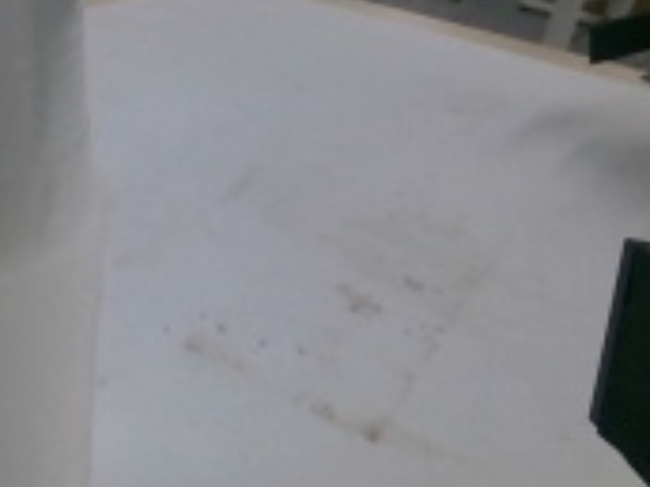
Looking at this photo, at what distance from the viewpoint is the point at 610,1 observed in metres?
3.37

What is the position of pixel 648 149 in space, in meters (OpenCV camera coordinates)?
(0.195, -0.058, 0.557)

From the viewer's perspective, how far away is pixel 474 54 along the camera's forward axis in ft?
2.22

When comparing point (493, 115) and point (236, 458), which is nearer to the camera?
point (236, 458)

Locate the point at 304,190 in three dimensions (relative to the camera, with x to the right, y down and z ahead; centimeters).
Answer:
(-1.2, -2.6, 41.6)

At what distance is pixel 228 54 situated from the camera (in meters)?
0.58

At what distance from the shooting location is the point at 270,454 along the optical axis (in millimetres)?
254

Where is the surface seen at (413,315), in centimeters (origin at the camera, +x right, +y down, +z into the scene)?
(3.3, 2.9, 33.9)

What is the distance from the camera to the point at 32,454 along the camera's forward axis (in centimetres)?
18.1

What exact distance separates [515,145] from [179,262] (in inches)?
10.20

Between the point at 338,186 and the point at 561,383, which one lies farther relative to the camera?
the point at 338,186

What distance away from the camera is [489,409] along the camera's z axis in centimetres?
29.7

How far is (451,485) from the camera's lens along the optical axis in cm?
26.0

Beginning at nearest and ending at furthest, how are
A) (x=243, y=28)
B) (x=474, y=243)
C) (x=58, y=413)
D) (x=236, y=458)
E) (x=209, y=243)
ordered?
(x=58, y=413)
(x=236, y=458)
(x=209, y=243)
(x=474, y=243)
(x=243, y=28)

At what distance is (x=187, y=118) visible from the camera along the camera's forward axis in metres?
0.47

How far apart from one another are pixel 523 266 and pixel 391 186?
8.3 centimetres

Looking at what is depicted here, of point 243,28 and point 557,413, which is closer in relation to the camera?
point 557,413

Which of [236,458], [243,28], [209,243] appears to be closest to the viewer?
[236,458]

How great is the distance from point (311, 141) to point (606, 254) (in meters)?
0.16

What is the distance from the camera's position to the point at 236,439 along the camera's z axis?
25.7cm

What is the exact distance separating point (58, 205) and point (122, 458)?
0.10 m

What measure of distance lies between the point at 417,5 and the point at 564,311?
3.12m

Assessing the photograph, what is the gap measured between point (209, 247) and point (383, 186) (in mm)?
120
